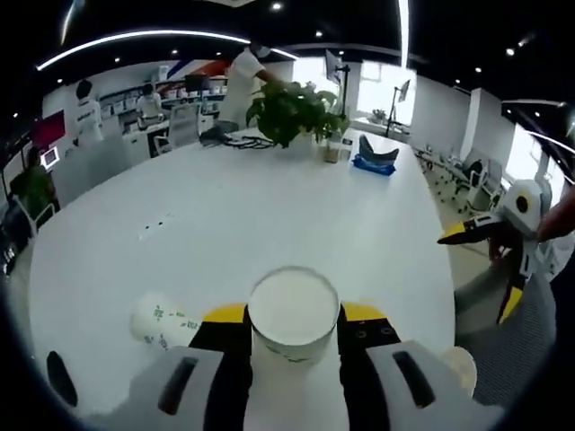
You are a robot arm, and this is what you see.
Input: Checking: how far is point <358, 123> from my camera right now? Roughly is fine.
Output: 310 cm.
Input: Is it the fallen cup @ <162, 321> or the upright cup @ <294, 307> that's farther from the camera?
Output: The fallen cup.
Input: How much distance separates the camera from point <312, 338>? Roughly is fine.
Output: 8 cm.
Input: Find the distance between the table @ <269, 206> and the camera. Roughly is fine.
Output: 44 cm.
Input: In terms of depth, which comes first from the camera: point <346, 236> or point <247, 113>?
Output: Point <346, 236>.
Input: Measure how far point <346, 236> and the upright cup @ <294, 307> are from each other. Roughly is fine.
Output: 29 cm.
